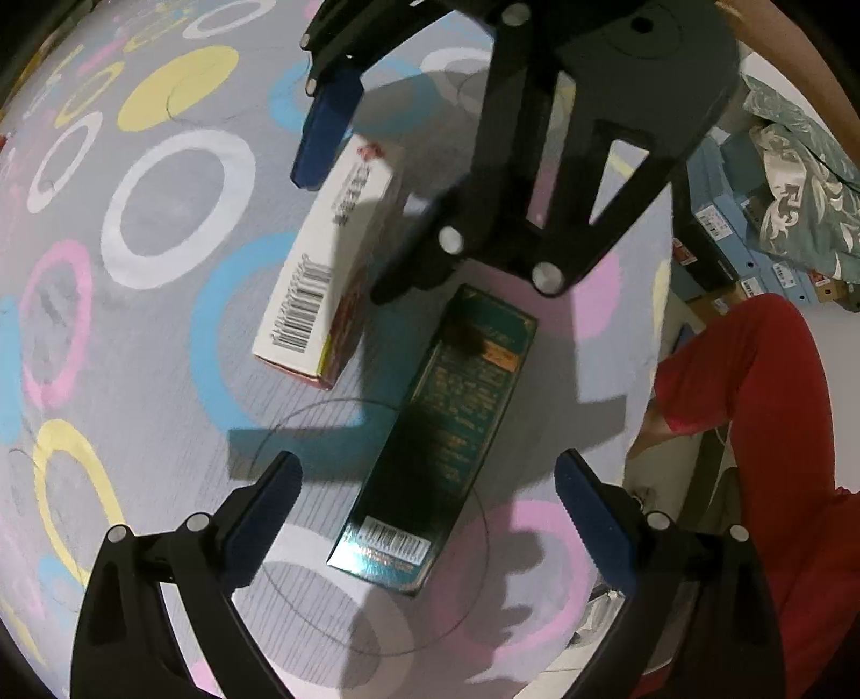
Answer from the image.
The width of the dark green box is 3.7 centimeters.
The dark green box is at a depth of 11.6 centimeters.
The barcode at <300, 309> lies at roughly 10.4 centimeters from the camera.
